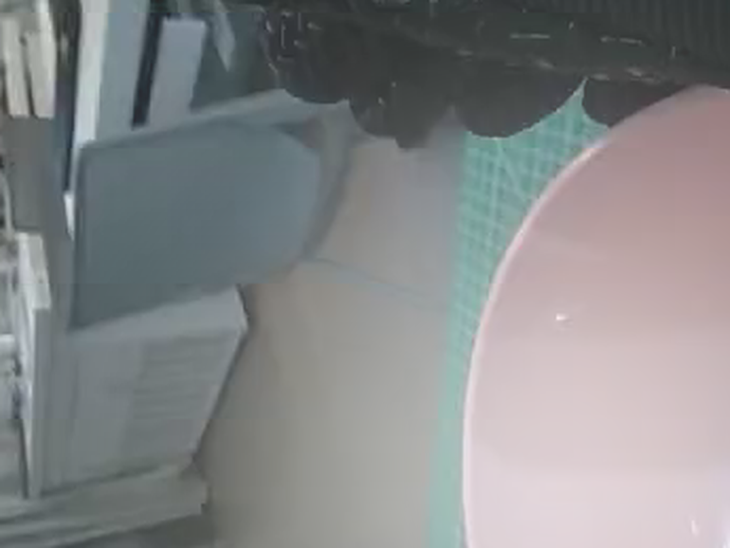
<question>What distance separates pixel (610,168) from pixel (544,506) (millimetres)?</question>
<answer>66 mm</answer>
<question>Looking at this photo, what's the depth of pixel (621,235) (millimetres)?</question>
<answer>135 mm</answer>
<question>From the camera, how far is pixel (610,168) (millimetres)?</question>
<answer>124 mm</answer>
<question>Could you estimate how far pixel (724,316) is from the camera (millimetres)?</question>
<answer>141 mm</answer>
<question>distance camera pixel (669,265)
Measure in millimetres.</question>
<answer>138 mm</answer>
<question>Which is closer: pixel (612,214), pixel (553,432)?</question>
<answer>pixel (612,214)</answer>
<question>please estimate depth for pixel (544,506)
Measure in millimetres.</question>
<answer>157 mm</answer>
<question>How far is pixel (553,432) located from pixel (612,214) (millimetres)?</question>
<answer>43 mm</answer>
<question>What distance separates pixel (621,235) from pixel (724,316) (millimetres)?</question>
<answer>24 mm</answer>
